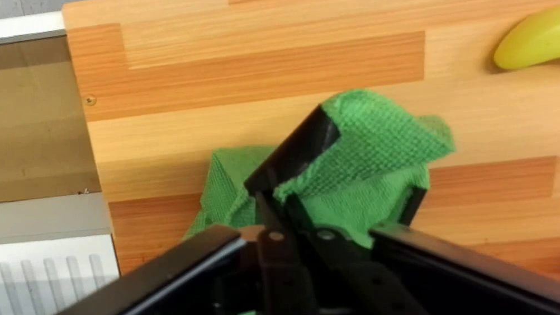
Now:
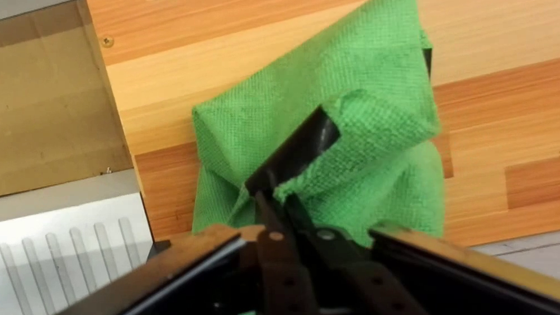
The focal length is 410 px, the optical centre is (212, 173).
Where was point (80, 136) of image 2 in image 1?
[61, 158]
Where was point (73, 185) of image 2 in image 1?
[51, 204]
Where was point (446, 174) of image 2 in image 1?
hidden
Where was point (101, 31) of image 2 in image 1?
[84, 91]
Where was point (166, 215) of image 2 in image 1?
[133, 256]
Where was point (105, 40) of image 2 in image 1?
[88, 99]
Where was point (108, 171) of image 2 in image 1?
[85, 191]
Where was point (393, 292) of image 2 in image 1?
on the gripper
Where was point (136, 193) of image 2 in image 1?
[106, 235]
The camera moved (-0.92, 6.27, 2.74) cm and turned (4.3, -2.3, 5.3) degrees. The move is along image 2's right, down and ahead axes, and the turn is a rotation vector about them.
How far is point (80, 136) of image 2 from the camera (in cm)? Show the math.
Match in image 1: (61, 158)
Lens distortion: small
With the camera's turn undone = (61, 158) rotated by (-4.3, 2.3, -5.3) degrees = (80, 202)
Disparity in y = 202 - 136 = 66 px
Pixels from centre = 202 - 173 = 29 px
Depth = (focal length * move down - pixels from centre * move ahead) / disparity = (410 * 6.27 - 29 * 2.74) / 66 = (2570.7 - 79.46) / 66 = 2491.24 / 66 = 37.7 cm
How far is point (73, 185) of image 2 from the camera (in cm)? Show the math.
Match in image 1: (51, 204)
Lens distortion: small
With the camera's turn undone = (51, 204) rotated by (-4.3, 2.3, -5.3) degrees = (73, 248)
Disparity in y = 248 - 185 = 63 px
Pixels from centre = 248 - 173 = 75 px
Depth = (focal length * move down - pixels from centre * move ahead) / disparity = (410 * 6.27 - 75 * 2.74) / 63 = (2570.7 - 205.5) / 63 = 2365.2 / 63 = 37.5 cm
